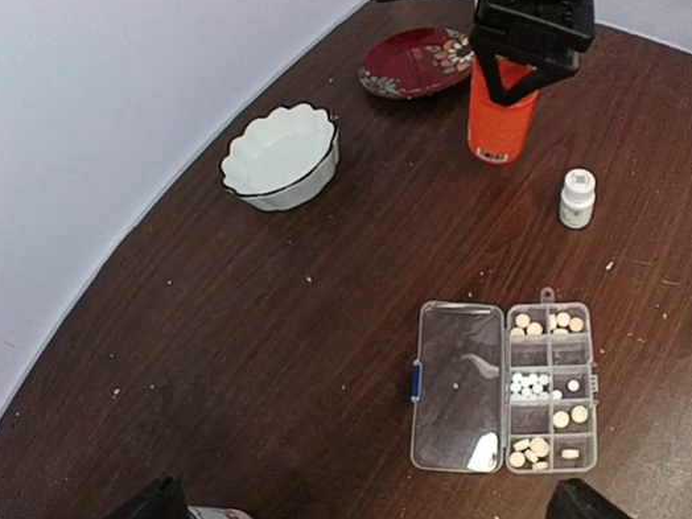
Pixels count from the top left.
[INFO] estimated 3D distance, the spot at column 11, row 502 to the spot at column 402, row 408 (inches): 20.7
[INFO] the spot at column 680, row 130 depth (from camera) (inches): 14.5
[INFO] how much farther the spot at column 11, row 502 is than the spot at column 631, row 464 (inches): 6.2
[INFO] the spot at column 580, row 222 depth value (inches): 13.7
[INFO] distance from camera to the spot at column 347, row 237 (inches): 17.1
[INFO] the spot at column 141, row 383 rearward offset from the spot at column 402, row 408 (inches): 3.8
